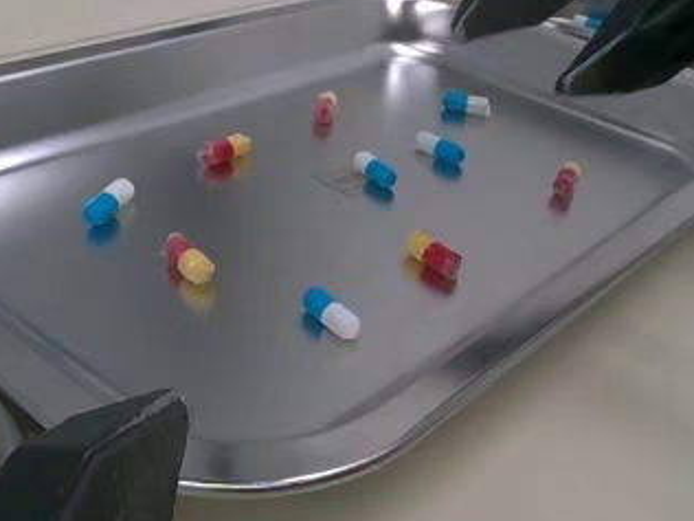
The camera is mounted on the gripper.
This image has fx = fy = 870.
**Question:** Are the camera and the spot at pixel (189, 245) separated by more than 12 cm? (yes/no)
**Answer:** yes

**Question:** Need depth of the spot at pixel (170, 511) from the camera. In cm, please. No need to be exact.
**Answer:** about 10 cm

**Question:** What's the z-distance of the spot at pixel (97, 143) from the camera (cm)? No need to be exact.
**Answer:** about 33 cm

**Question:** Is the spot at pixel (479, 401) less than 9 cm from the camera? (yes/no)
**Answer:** no

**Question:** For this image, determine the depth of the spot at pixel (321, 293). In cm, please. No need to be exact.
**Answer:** about 24 cm

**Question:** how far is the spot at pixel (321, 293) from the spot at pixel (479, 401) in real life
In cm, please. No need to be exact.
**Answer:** about 6 cm

